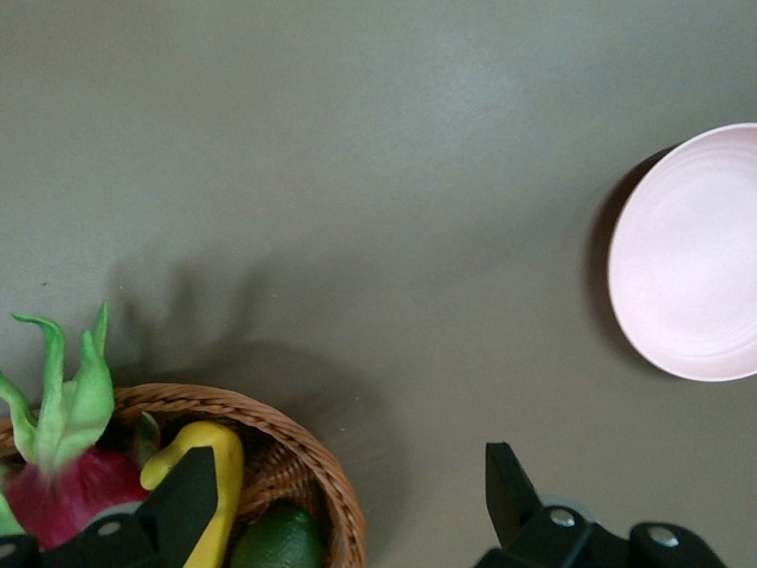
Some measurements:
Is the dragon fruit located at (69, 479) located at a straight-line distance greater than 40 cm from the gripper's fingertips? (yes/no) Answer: No.
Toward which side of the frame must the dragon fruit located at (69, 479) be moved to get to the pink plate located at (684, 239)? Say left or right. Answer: right
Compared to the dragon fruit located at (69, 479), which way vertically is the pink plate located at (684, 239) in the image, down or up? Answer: up
